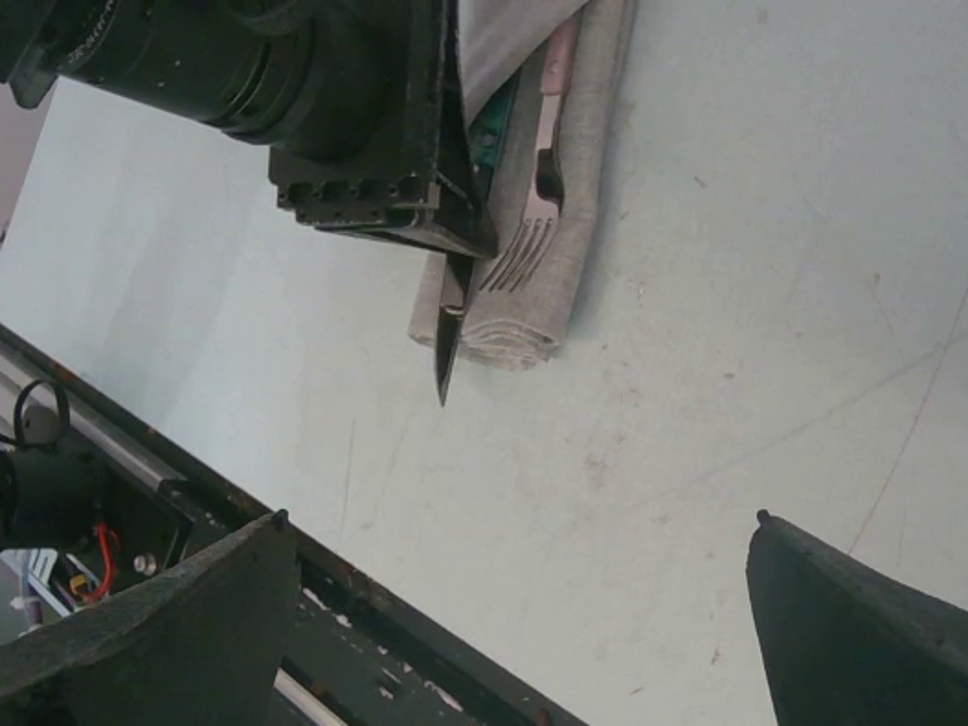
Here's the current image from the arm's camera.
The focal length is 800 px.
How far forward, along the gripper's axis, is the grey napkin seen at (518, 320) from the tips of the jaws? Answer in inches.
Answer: roughly 7.4 inches
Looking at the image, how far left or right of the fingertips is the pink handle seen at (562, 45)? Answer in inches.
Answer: right by 0.7 inches
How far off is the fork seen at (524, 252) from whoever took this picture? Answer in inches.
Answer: roughly 14.6 inches
